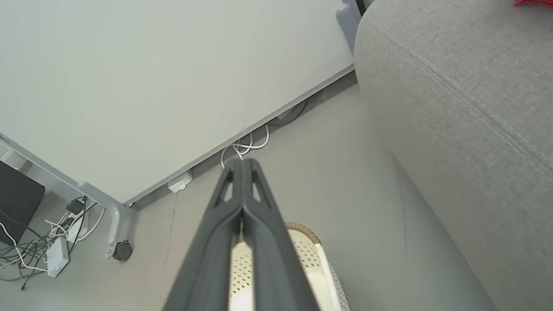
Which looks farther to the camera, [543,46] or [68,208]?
[68,208]

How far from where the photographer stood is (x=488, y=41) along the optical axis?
0.239m

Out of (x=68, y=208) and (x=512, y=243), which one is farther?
(x=68, y=208)

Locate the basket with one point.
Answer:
(321, 266)

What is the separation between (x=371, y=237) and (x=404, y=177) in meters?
0.147

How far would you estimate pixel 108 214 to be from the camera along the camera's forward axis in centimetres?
111.2

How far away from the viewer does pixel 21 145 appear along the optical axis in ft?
2.325

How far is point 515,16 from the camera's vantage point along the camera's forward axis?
0.233 meters

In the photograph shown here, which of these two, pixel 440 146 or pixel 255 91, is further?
pixel 255 91

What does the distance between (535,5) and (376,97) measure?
194mm

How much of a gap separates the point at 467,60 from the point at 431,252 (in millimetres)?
358

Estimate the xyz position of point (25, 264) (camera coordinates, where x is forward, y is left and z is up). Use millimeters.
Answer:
(1211, 1276, -560)

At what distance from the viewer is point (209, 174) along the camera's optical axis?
0.930 metres

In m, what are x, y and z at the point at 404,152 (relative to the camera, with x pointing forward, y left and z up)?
(0.386, -0.172, 0.004)

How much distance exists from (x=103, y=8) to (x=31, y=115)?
0.381 m

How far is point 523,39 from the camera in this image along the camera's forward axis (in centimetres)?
21.9

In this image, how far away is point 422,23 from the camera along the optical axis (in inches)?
12.00

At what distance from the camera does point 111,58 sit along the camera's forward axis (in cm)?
61.9
